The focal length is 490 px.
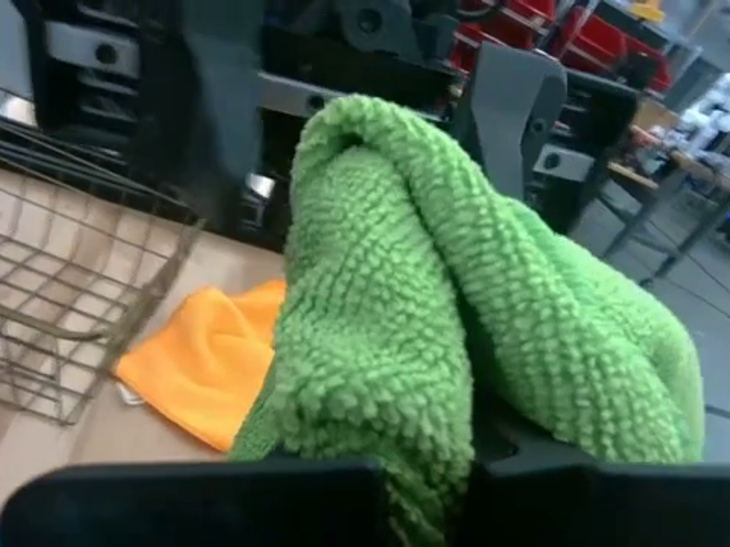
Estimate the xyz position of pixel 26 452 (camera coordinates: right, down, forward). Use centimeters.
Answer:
(-21.6, 11.4, 30.5)

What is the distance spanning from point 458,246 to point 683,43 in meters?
5.62

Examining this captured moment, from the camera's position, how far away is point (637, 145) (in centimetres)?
339.5

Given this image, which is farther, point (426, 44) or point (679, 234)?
point (679, 234)

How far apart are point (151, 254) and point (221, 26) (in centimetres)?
43.2

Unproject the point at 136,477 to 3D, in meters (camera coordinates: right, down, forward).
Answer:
(-0.016, 0.014, 0.034)

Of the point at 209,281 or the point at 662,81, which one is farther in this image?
the point at 662,81

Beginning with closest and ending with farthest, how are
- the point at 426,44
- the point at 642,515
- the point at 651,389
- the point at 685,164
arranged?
the point at 642,515, the point at 651,389, the point at 426,44, the point at 685,164

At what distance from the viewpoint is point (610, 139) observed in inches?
6.43

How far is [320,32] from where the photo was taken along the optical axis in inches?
5.71

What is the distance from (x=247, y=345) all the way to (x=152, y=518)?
40.5 cm

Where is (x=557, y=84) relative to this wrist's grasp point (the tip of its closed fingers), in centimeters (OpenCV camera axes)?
(4.6, -7.2, 2.9)

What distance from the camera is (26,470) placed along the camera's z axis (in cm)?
29.8

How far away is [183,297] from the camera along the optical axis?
0.47 m

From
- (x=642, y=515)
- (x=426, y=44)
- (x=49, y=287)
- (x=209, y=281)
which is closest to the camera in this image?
(x=642, y=515)

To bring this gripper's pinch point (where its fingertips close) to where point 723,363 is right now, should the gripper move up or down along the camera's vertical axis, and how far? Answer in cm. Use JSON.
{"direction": "down", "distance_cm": 55.7}

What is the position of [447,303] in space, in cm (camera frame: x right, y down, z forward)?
(1.1, 0.4, 6.9)

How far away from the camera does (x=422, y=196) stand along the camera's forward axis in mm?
73

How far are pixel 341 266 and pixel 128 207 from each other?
0.54 meters

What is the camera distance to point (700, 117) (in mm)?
3082

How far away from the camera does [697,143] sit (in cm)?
313.3

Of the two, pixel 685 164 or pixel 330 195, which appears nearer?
pixel 330 195

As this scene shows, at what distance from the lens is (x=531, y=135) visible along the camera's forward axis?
141 millimetres

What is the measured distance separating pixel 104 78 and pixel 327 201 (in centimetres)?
10.4

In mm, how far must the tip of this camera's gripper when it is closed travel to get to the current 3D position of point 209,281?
428

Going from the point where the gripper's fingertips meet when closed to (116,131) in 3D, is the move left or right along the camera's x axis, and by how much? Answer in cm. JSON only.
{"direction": "left", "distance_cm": 7.9}

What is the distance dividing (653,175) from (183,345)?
3644 mm
